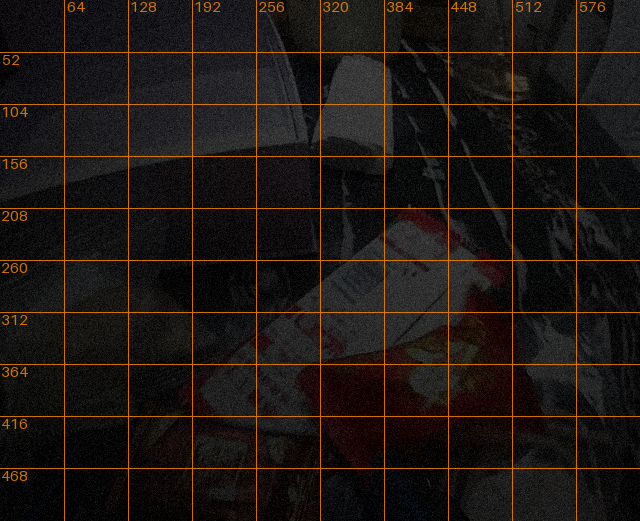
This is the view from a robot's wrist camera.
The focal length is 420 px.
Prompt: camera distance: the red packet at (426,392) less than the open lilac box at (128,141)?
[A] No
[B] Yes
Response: B

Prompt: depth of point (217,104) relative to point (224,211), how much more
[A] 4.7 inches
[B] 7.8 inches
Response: A

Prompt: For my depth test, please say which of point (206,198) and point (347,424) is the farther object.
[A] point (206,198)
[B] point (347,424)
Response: A

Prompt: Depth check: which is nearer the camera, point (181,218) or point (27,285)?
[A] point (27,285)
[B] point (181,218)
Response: A

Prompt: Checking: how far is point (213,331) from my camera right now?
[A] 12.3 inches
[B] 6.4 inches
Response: B

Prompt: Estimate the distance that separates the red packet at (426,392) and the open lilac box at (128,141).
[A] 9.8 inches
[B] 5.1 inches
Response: A

